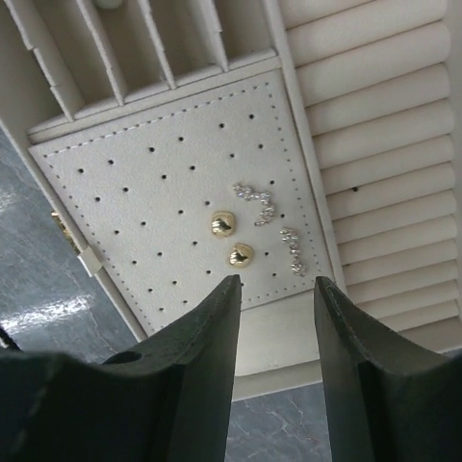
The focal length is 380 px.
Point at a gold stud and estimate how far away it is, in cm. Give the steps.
Location: (242, 254)
Endpoints: (237, 267), (245, 245)
Apparent span = sqrt((245 - 237)^2 + (267 - 245)^2) = 23 px
Real span ≈ 1.1 cm
Distance = focal length * real span / apparent span = 380 * 1.1 / 23 = 18.2 cm
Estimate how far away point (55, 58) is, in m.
0.137
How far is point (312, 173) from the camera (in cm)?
15.4
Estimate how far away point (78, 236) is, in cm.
15.5
